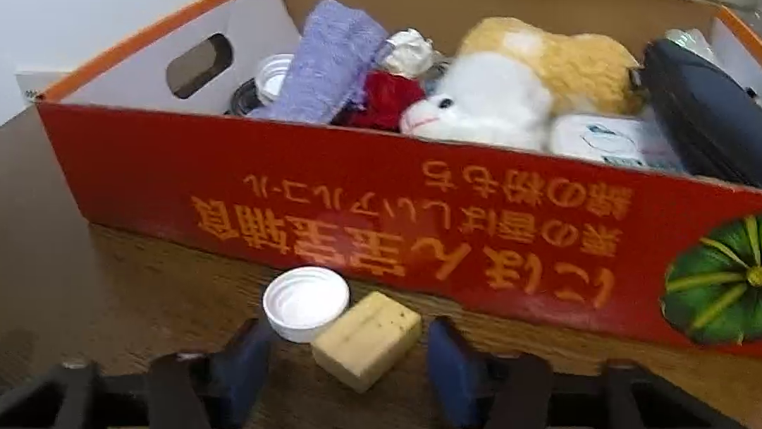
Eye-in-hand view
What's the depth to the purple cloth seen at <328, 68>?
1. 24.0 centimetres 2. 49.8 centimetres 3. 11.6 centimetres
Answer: 1
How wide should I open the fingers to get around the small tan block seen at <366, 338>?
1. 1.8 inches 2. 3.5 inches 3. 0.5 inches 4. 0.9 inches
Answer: 4
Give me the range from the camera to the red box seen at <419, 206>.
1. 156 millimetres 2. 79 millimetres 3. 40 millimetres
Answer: 1
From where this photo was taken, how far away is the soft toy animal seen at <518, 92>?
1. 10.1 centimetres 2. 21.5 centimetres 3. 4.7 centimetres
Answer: 2
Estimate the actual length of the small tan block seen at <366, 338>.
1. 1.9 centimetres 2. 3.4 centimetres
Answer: 2
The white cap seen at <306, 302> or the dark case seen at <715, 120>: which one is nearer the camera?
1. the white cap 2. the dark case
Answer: 2
